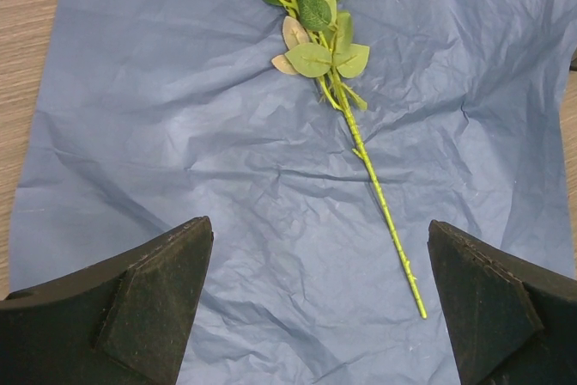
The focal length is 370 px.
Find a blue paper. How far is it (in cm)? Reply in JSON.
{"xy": [182, 135], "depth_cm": 32.8}
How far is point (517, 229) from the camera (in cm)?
41.8
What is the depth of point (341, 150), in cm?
36.6
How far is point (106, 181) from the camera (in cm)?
30.5
